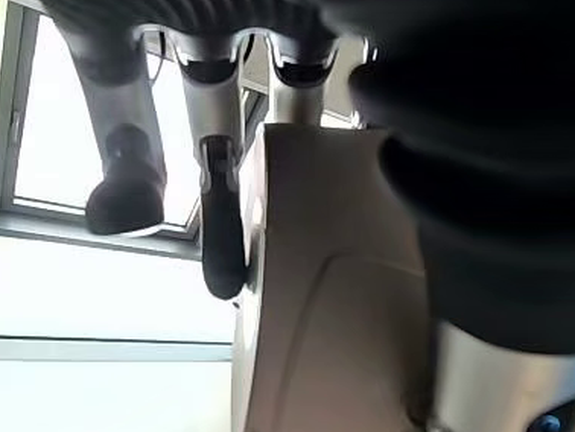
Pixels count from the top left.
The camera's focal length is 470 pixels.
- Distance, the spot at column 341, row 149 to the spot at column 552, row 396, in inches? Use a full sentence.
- The actual distance between the spot at column 341, row 149 and the spot at column 552, row 396 is close to 2.4 in.
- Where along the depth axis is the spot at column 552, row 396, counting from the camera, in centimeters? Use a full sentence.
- In this image, the depth of the spot at column 552, row 396 is roughly 6.8 cm.
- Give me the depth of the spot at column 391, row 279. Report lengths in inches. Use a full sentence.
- The camera is separated from the spot at column 391, row 279 by 3.7 in.
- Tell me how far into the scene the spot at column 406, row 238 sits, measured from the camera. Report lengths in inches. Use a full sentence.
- The spot at column 406, row 238 appears at a camera distance of 3.6 in.
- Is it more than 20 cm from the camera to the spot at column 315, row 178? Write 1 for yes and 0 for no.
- 0
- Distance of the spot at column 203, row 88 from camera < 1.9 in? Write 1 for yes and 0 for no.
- 0
